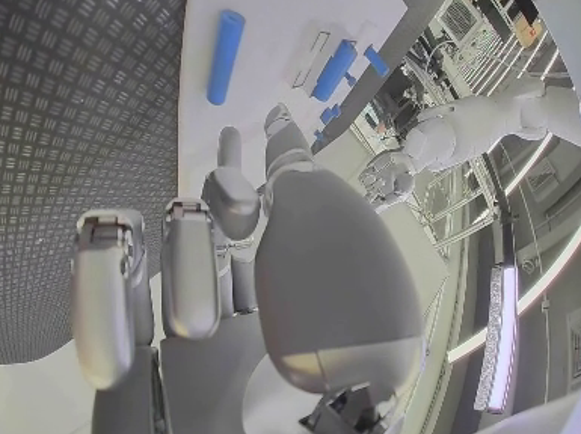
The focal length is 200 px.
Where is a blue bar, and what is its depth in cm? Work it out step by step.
Location: (338, 65)
Edges: (317, 97), (352, 44)
Span in the image = √((352 - 317)² + (97 - 44)²) = 64 px
True span ≈ 6.3 cm
Depth = focal length · true span / span in the image = 200 · 6.3 / 64 = 19.7 cm
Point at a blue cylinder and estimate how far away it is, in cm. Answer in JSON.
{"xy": [230, 23], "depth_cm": 9.6}
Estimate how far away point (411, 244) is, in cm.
105.9
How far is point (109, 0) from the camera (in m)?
0.058
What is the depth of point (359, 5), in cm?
17.6
